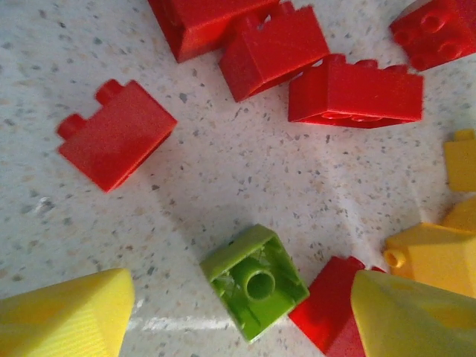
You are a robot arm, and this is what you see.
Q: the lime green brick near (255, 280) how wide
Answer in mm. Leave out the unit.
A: 31
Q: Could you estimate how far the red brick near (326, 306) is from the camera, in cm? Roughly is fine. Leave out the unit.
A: 13
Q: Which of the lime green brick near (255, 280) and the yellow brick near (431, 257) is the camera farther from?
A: yellow brick
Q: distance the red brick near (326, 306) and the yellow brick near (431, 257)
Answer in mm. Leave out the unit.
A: 59
